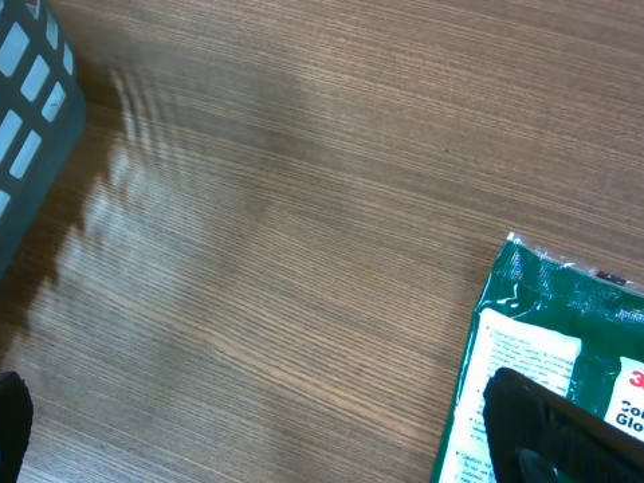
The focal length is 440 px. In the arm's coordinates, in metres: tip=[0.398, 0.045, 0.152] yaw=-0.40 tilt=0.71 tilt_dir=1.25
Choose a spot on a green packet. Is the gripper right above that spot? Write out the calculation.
Green packet: at (569, 326)
Where the gripper would land: (275, 371)
Gap right in the picture ≈ 0.160 m
Gap up in the picture ≈ 0.024 m
Picture right, in the arm's axes = (cos(yaw), sin(yaw)) = (cos(-0.40), sin(-0.40)) = (0.921, -0.389)
Picture up, in the arm's axes = (-sin(yaw), cos(yaw)) = (0.389, 0.921)
Move = gap right × picture right + gap up × picture up = 0.160 × (0.921, -0.389) + 0.024 × (0.389, 0.921) = (0.157, -0.040) m
Goal = tip + move = (0.398, 0.045) + (0.157, -0.040) = (0.555, 0.005) m
Length of the move = √(0.157² + (-0.040)²) = 0.162 m
Lined up (within 0.02 m)? 0.162 ≥ 0.02, so no
